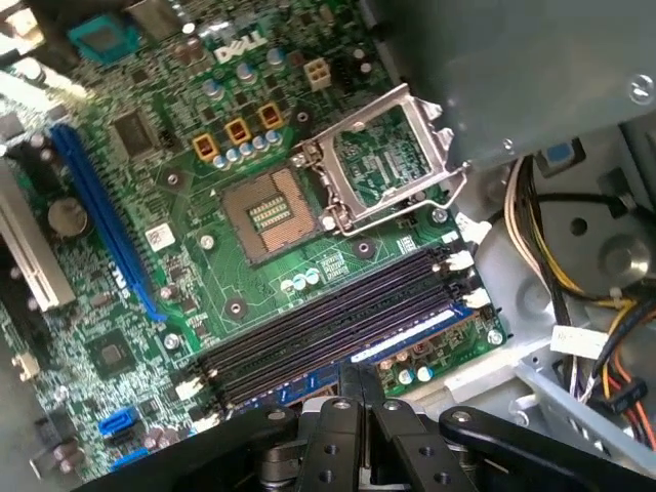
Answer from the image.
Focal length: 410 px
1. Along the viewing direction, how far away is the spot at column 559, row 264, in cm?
22.1 cm
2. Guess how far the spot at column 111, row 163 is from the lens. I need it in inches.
8.3 in
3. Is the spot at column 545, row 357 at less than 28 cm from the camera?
Yep
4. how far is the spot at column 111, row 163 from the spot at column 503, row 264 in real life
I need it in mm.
218 mm
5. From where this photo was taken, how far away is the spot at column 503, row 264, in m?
0.224 m
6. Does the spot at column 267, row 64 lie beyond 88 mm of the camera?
Yep
